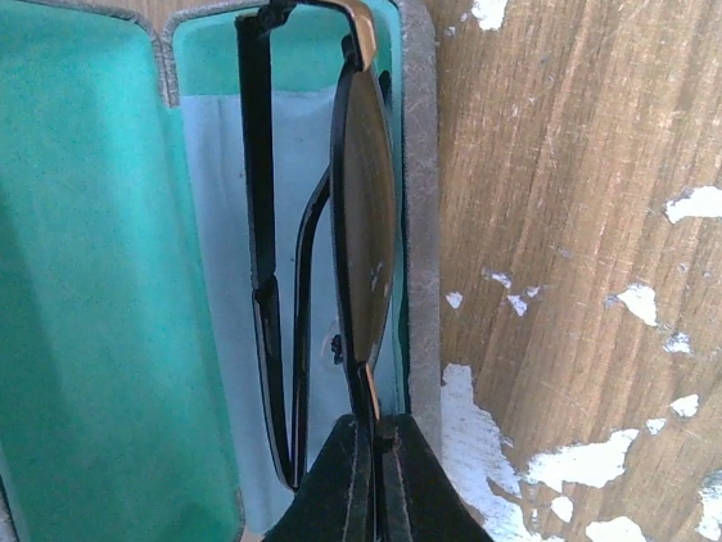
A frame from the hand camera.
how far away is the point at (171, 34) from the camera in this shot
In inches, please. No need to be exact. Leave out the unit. 5
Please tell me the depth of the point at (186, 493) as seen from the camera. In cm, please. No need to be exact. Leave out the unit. 14
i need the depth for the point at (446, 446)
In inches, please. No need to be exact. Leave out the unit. 6
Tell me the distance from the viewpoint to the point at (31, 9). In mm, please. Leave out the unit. 93
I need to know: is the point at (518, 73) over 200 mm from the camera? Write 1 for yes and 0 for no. 0
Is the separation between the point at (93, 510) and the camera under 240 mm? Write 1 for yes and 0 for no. 1
